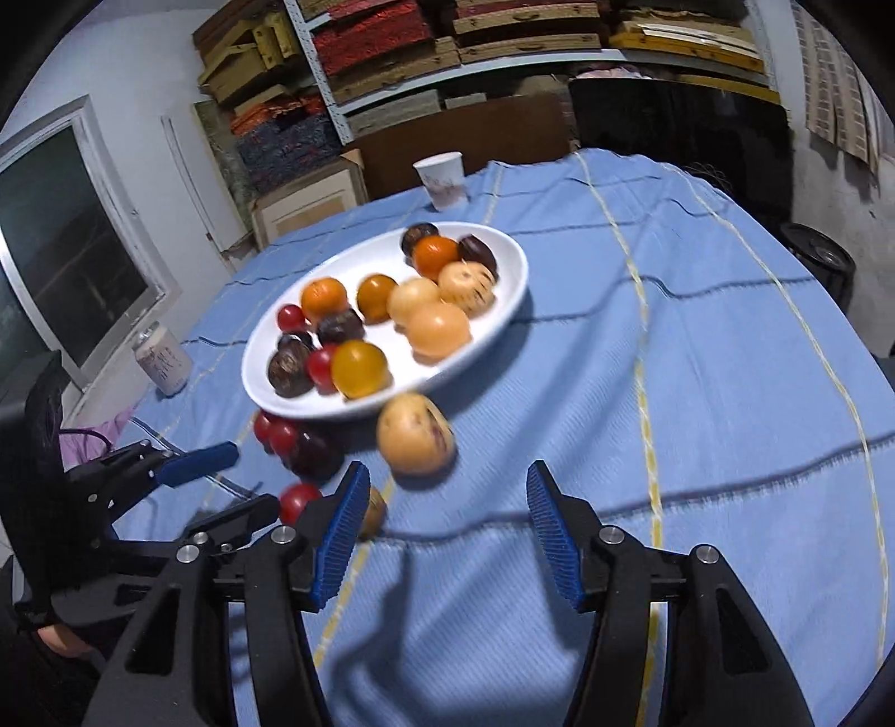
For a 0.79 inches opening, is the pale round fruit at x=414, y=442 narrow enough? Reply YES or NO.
NO
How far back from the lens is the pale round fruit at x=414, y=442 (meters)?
0.163
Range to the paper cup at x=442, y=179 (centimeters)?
44.3
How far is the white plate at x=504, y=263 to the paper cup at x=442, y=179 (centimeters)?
26.4
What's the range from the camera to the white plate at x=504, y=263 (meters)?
0.275
